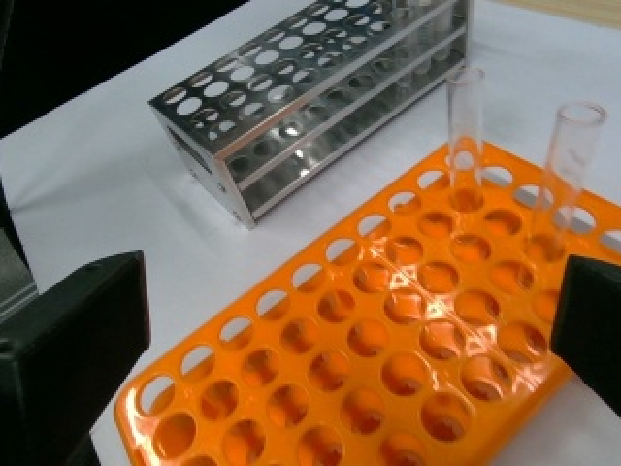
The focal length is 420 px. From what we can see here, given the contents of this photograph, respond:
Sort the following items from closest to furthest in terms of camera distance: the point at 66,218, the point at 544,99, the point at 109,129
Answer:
the point at 544,99 < the point at 66,218 < the point at 109,129

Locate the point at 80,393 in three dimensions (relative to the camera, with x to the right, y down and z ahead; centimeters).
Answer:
(-3.8, 2.6, 6.8)

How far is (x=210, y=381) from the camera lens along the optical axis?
0.190 m

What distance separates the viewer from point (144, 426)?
0.602ft

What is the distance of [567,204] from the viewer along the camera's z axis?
17.8 centimetres

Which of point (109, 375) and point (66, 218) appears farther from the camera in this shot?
point (66, 218)

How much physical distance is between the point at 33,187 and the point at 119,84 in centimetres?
17.1

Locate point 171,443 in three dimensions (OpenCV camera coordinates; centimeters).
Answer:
(-6.0, 9.0, 18.0)

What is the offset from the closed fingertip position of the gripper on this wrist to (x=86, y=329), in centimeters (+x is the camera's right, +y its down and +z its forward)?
(-4.5, 1.0, -4.2)

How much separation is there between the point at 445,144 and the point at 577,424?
0.519 ft

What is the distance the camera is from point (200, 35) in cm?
53.9

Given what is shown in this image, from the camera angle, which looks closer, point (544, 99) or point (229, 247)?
point (229, 247)

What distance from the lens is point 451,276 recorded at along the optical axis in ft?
0.656

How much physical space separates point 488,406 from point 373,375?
0.045m

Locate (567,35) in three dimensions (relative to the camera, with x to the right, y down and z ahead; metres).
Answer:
(0.227, -0.174, 0.371)

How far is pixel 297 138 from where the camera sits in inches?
11.64

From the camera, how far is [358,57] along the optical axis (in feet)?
0.948

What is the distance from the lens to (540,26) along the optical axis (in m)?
0.390

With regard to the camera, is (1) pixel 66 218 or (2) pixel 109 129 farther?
(2) pixel 109 129

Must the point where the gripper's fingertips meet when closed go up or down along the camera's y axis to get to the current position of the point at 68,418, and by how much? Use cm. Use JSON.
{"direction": "down", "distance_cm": 2.3}

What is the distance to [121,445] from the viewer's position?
231mm

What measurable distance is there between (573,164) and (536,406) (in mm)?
93

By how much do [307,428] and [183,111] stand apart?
0.224 meters

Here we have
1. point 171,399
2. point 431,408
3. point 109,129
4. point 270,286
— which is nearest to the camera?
point 431,408

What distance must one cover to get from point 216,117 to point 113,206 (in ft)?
0.481

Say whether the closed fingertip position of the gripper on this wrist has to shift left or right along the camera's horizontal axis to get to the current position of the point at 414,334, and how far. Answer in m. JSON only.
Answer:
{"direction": "right", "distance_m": 0.037}

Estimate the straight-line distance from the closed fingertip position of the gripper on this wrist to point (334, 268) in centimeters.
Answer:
10.2
